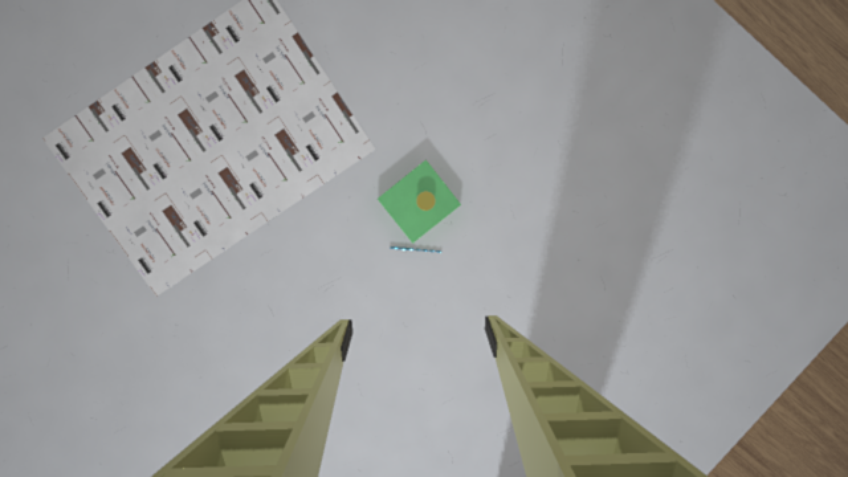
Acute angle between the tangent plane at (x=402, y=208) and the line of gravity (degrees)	90 degrees
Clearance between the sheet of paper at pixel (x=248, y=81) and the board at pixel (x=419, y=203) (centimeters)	4 cm
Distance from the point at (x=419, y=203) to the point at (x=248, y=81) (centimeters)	23 cm
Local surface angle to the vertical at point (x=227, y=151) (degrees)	90 degrees
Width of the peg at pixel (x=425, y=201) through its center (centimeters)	2 cm
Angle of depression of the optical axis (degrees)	87 degrees
